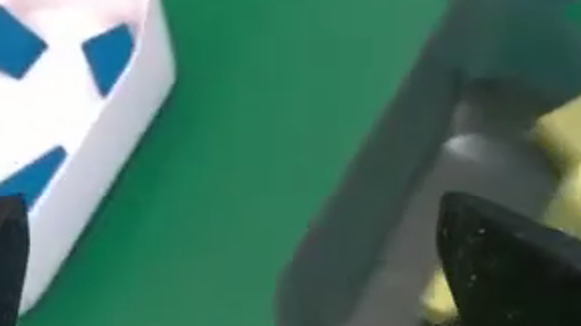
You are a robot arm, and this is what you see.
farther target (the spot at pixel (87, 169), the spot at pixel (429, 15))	the spot at pixel (429, 15)
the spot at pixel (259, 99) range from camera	37 centimetres
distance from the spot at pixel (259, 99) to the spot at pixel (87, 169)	11 centimetres
